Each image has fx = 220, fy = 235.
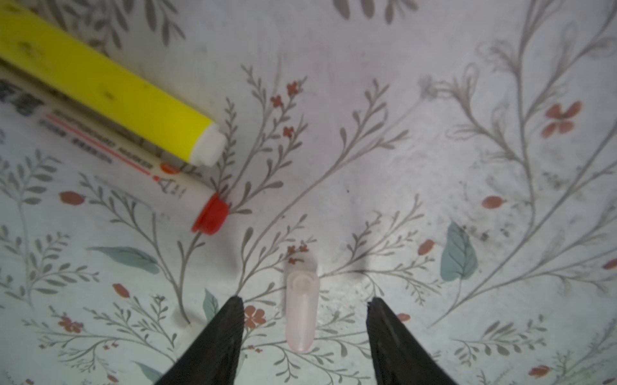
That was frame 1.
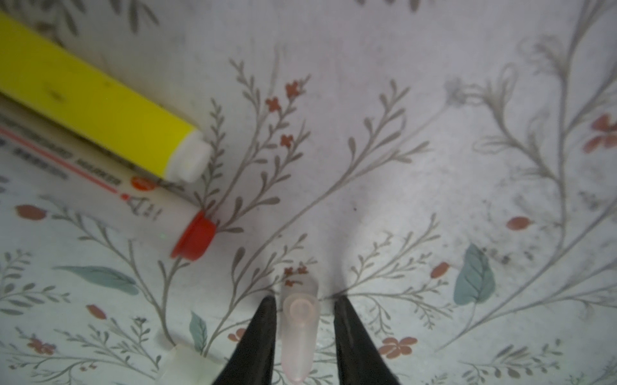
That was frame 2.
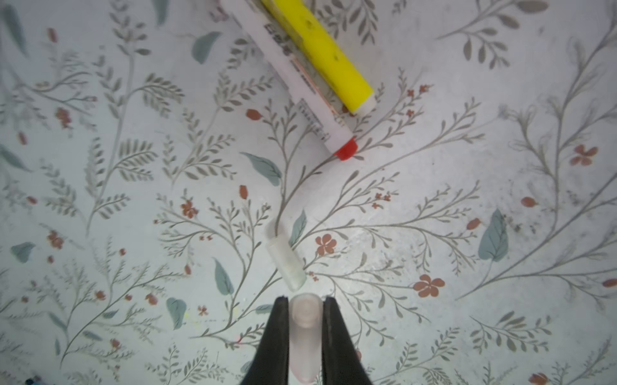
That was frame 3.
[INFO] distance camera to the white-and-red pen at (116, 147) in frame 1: 2.7 inches
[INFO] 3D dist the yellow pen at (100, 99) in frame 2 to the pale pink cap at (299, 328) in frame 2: 3.7 inches
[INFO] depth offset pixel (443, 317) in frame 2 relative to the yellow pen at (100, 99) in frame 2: 1.9 inches
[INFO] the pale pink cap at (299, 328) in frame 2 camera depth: 3.5 inches
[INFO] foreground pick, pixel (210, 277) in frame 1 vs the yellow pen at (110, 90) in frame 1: the yellow pen at (110, 90) in frame 1
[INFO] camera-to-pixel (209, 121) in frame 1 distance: 2.7 inches
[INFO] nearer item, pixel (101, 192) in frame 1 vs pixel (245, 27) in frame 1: pixel (245, 27) in frame 1
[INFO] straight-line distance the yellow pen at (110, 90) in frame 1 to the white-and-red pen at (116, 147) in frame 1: 0.6 inches
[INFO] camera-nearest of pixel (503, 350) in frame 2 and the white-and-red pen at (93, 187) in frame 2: the white-and-red pen at (93, 187) in frame 2
